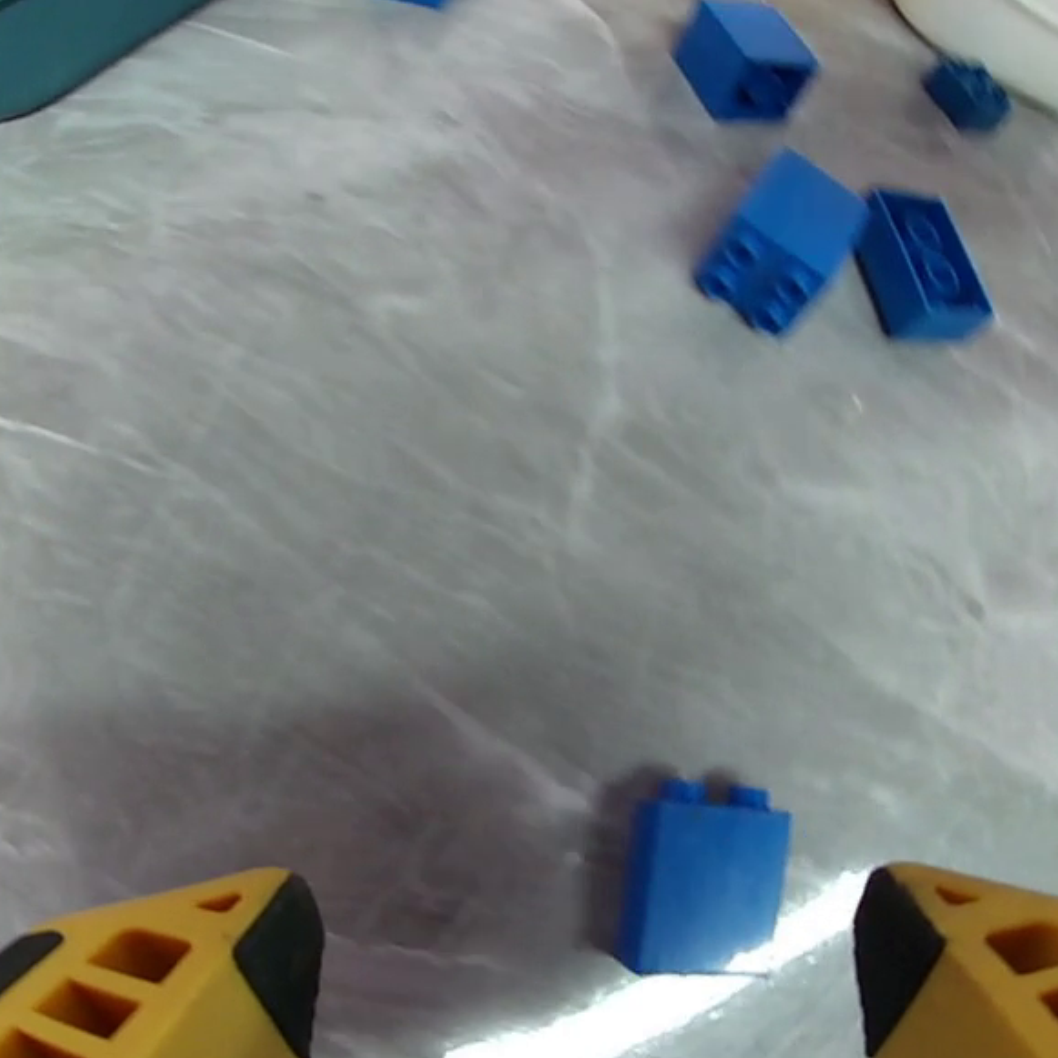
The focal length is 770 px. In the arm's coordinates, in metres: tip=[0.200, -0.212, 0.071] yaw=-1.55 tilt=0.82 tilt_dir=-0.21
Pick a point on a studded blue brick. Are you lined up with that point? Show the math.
Studded blue brick: pixel (707, 860)
Going straight down, the gripper lands at: (523, 855)
Gap right in the picture ≈ 0.035 m
Gap up in the picture ≈ -0.001 m
Picture right, in the arm's axes = (cos(yaw), sin(yaw)) = (cos(-1.55), sin(-1.55)) = (0.021, -1.000)
Picture up, in the arm's axes = (-sin(yaw), cos(yaw)) = (1.000, 0.021)
Move = gap right × picture right + gap up × picture up = 0.035 × (0.021, -1.000) + (-0.001) × (1.000, 0.021) = (0.000, -0.035) m
Goal = tip + move = (0.200, -0.212) + (0.000, -0.035) = (0.200, -0.247) m
Length of the move = √(0.000² + (-0.035)²) = 0.035 m
Lined up (within 0.02 m)? 0.035 ≥ 0.02, so no
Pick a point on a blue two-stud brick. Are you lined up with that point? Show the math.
Blue two-stud brick: pixel (798, 223)
Going straight down, the gripper lands at: (523, 855)
Gap right in the picture ≈ 0.061 m
Gap up in the picture ≈ 0.153 m
Picture right, in the arm's axes = (cos(yaw), sin(yaw)) = (cos(-1.55), sin(-1.55)) = (0.021, -1.000)
Picture up, in the arm's axes = (-sin(yaw), cos(yaw)) = (1.000, 0.021)
Move = gap right × picture right + gap up × picture up = 0.061 × (0.021, -1.000) + 0.153 × (1.000, 0.021) = (0.154, -0.058) m
Goal = tip + move = (0.200, -0.212) + (0.154, -0.058) = (0.354, -0.270) m
Length of the move = √(0.154² + (-0.058)²) = 0.165 m
Lined up (within 0.02 m)? 0.165 ≥ 0.02, so no
